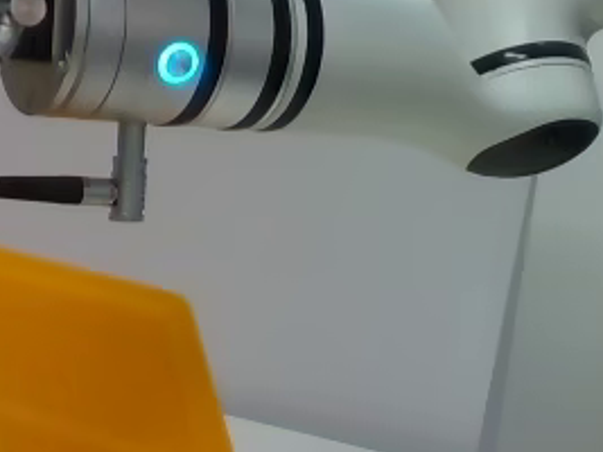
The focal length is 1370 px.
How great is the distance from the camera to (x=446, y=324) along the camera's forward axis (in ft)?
2.813

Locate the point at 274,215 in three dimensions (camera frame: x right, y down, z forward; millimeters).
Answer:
(-17, -6, 867)

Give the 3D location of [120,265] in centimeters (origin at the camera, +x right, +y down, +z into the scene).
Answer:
(-11.5, 2.5, 88.4)

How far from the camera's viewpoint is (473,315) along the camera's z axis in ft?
2.805

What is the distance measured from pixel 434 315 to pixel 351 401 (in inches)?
3.00

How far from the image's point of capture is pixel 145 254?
0.882 metres

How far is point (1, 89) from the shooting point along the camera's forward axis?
0.888m

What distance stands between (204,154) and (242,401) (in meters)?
0.159

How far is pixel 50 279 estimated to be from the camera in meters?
0.560

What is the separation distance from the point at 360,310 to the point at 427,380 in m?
0.061

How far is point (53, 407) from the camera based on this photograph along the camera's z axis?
1.836 ft

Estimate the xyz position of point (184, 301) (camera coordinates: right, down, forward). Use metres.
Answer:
(-0.045, 0.029, 0.537)

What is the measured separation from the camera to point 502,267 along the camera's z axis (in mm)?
850

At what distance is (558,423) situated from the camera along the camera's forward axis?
265.4 centimetres

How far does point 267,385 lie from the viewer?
0.877 metres
